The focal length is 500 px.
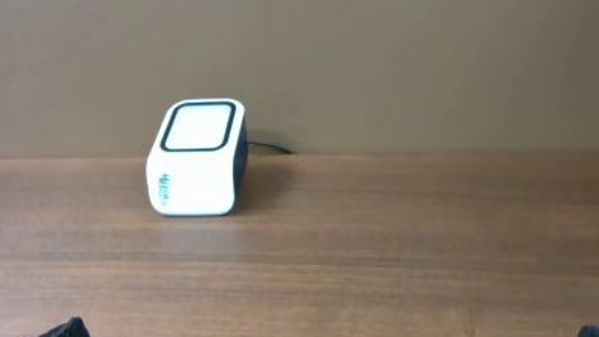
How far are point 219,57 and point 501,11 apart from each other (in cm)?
33.2

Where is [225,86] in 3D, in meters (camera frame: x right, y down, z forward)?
(-0.090, -0.102, 0.624)

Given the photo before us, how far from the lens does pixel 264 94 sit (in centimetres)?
62.3

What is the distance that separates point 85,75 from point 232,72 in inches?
7.47

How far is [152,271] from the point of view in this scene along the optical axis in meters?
0.440

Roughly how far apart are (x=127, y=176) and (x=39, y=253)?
0.532ft

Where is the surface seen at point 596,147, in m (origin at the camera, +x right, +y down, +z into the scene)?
(0.372, -0.026, 0.596)

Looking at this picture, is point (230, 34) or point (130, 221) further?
point (230, 34)

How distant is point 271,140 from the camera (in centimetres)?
64.9

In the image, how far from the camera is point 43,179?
63.2 centimetres

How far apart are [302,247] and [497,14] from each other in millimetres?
341

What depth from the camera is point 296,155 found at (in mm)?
644

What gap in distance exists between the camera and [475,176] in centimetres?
55.4

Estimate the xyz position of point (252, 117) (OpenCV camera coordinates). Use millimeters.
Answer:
(-59, -65, 638)

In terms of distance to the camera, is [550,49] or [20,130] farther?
[20,130]

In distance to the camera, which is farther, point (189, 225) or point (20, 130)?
point (20, 130)

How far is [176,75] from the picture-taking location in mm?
626

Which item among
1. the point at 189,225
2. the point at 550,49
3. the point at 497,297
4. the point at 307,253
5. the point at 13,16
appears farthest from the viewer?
the point at 13,16

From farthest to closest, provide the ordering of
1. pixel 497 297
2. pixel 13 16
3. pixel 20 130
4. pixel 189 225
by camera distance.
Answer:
pixel 20 130 > pixel 13 16 > pixel 189 225 > pixel 497 297

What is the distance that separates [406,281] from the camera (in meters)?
0.399

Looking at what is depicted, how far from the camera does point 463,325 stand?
34.9cm

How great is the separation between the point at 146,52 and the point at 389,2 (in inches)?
11.78

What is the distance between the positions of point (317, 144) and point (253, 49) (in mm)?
143
